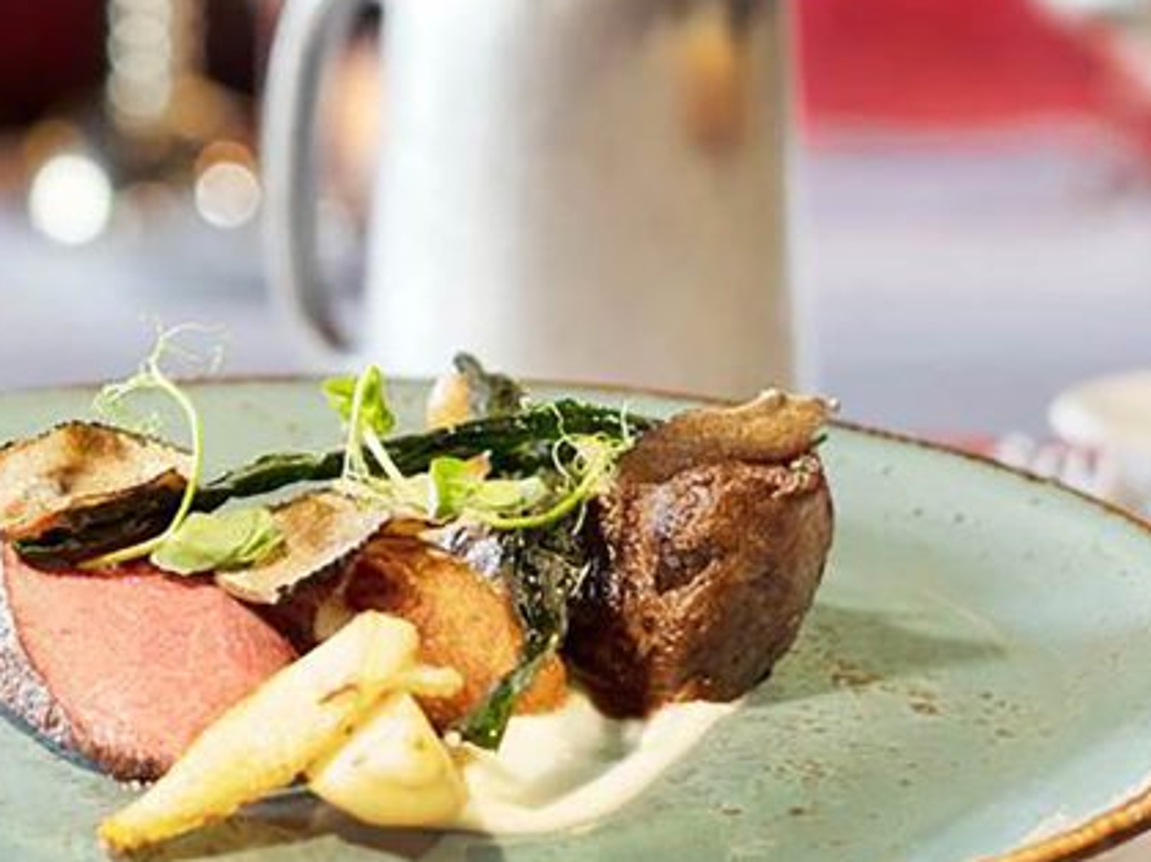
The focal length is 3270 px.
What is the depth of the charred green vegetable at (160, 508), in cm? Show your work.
Opposite edges: (12, 536), (646, 423)
Physical size ≈ 12.1 cm
Apparent size = √((646 - 12)² + (536 - 423)²) = 644 px
Depth = focal length · physical size / apparent size = 3270 · 12.1 / 644 = 61.4 cm
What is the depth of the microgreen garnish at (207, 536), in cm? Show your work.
Opposite edges: (148, 560), (281, 528)
Physical size ≈ 2.4 cm
Apparent size = √((281 - 148)² + (560 - 528)²) = 137 px
Depth = focal length · physical size / apparent size = 3270 · 2.4 / 137 = 57.3 cm
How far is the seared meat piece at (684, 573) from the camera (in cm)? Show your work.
Opposite edges: (700, 408), (700, 703)
Physical size ≈ 5.4 cm
Apparent size = 703 - 408 = 295 px
Depth = focal length · physical size / apparent size = 3270 · 5.4 / 295 = 59.9 cm
